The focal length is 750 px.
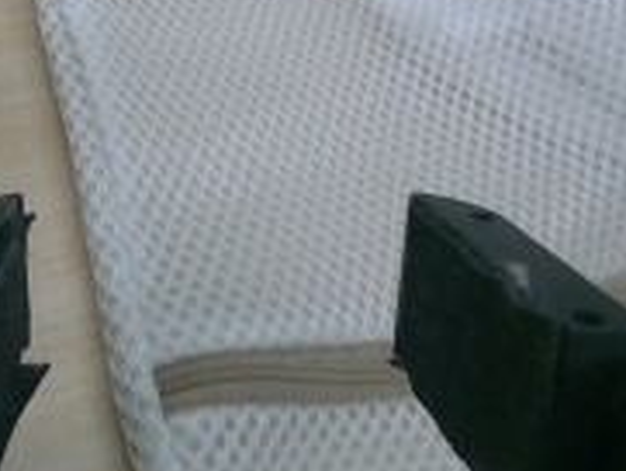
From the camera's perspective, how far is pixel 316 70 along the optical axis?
21.0 cm

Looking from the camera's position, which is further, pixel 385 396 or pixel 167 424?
pixel 385 396

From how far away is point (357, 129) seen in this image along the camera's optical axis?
20.8 centimetres

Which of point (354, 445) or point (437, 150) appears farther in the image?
point (437, 150)

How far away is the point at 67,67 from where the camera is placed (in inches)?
7.00

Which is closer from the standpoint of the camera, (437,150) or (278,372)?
(278,372)

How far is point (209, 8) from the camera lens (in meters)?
0.203

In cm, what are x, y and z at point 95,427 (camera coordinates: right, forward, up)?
(-4.3, 14.4, -3.8)

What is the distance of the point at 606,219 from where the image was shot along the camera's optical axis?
8.99 inches

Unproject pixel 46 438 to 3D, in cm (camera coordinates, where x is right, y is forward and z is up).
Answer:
(-5.1, 13.8, -3.9)

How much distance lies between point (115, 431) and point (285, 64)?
4.32 inches

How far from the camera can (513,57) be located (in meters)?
0.238

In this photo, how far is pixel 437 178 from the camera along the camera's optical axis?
21.3 centimetres

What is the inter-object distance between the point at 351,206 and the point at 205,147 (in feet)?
0.131

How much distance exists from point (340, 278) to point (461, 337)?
93mm

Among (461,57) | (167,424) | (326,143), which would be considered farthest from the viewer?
(461,57)

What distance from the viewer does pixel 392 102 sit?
21.6cm

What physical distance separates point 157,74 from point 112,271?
0.056 meters

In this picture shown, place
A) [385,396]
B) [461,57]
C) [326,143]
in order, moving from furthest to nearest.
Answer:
[461,57]
[326,143]
[385,396]

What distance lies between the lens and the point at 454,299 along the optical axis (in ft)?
0.311

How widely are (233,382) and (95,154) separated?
6.1 centimetres

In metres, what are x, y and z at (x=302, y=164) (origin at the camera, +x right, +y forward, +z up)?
(-0.003, 0.195, 0.018)

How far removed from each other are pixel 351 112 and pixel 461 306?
123 millimetres
